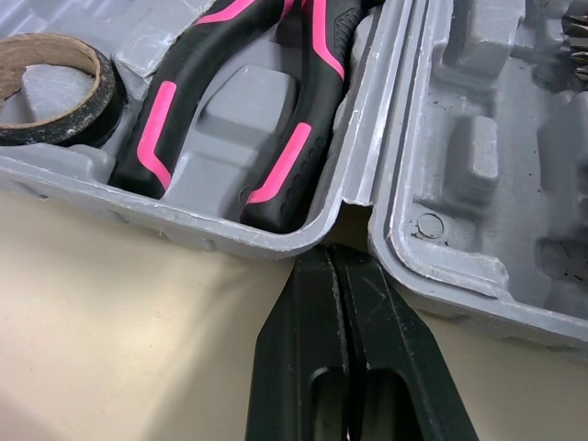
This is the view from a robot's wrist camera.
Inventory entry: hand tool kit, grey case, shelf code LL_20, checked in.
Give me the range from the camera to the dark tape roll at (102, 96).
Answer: ~0.096 m.
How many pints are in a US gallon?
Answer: There are 8 US pints in a US gallon.
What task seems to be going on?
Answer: The gripper seems to be reaching for the edge of the open tool case, perhaps to move or close it.
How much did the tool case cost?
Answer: Can't tell from the photo.
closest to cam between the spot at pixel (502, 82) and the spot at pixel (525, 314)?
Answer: The spot at pixel (525, 314).
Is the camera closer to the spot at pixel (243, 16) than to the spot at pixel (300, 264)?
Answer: No.
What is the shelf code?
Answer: The shelf code is LL_20.
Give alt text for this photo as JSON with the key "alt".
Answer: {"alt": "A black gripper beside an open grey plastic tool case on a pale surface"}
